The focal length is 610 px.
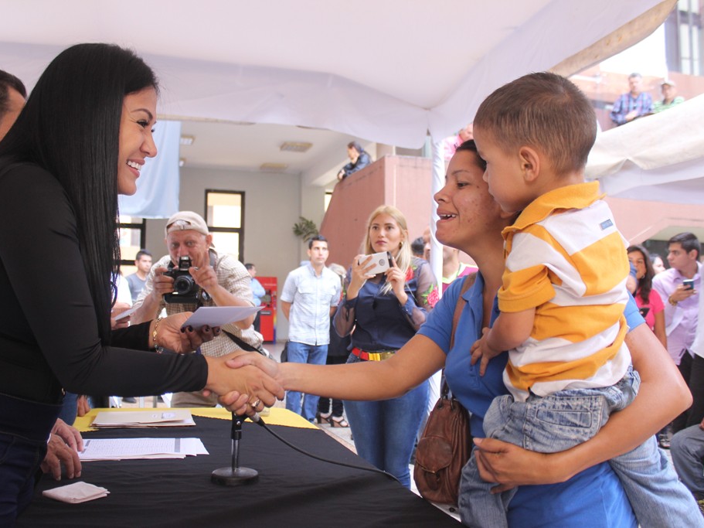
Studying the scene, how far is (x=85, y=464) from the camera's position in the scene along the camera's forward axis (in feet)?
5.62

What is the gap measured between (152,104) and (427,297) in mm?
2394

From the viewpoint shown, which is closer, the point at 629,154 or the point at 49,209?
the point at 49,209

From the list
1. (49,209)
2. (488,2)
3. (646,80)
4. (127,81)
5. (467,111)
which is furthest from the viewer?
(646,80)

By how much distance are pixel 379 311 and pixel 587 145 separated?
7.07ft

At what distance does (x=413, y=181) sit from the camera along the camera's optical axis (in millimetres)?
10671

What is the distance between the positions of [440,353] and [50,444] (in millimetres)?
1064

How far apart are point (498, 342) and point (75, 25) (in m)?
3.11

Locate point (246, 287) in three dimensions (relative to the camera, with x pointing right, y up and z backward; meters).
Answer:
(-0.59, -0.13, -3.44)

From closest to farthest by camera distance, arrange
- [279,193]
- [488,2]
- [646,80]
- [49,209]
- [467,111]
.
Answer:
[49,209]
[488,2]
[467,111]
[646,80]
[279,193]

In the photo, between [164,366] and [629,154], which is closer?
[164,366]

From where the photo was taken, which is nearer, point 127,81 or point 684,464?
point 127,81

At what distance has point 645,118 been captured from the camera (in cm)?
426

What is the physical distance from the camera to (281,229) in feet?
62.3

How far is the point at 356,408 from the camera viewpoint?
3.21m

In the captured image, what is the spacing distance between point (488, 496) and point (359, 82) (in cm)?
314

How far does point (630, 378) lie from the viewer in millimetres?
1279

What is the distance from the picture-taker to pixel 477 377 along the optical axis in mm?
1420

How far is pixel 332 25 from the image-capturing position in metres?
3.31

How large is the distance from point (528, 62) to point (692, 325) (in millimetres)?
3929

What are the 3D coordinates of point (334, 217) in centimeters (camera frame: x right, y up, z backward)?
(-40, 103, -1360)

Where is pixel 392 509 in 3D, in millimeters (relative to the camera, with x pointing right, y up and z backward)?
(91, -545, -1369)

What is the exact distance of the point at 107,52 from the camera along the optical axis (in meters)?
1.39
